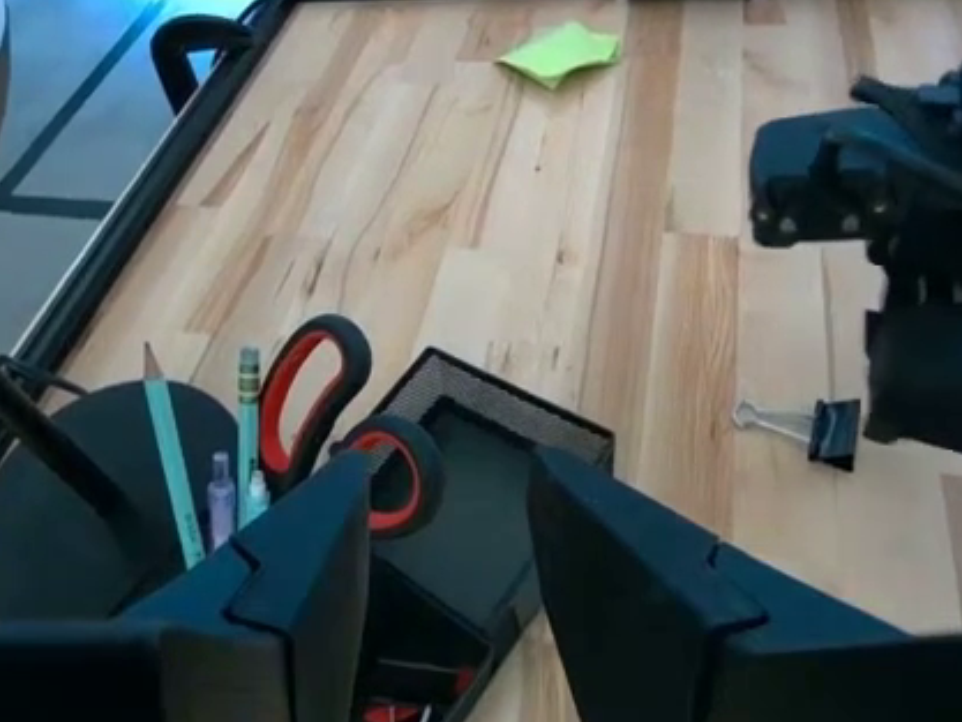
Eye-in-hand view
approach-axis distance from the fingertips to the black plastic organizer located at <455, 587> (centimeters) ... 19.1
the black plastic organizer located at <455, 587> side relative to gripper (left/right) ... right
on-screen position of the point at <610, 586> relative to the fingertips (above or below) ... below
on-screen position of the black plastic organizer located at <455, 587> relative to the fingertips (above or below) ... below
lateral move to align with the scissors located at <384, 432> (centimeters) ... left: 1.1
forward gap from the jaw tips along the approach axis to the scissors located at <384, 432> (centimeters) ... 10.7
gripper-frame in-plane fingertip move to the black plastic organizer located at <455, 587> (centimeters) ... right: 2.2, down: 16.3
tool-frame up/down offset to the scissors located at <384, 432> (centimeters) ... down: 4.3
